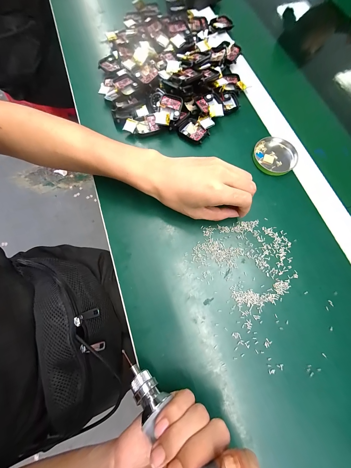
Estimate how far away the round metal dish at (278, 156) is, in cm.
30.4
